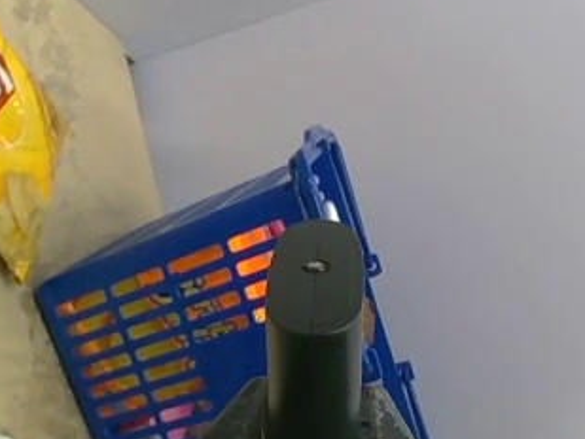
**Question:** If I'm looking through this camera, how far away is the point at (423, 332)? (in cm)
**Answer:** Its depth is about 78.9 centimeters.

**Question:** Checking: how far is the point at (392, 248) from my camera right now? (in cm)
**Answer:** Looks like 81.5 centimeters.

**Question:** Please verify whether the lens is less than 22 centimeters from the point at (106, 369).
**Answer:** No.

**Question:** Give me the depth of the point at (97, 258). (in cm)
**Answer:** Estimated at 51.7 centimeters.

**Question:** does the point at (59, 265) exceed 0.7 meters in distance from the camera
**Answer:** No.

